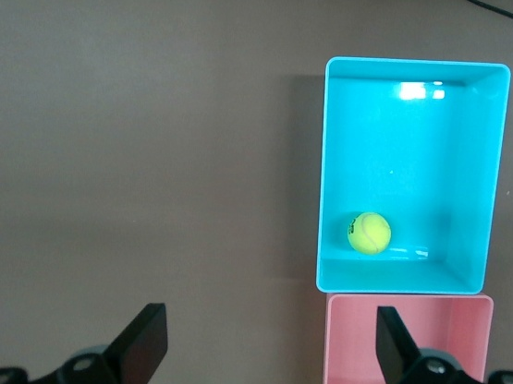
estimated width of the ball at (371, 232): 63 mm
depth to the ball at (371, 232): 522 mm
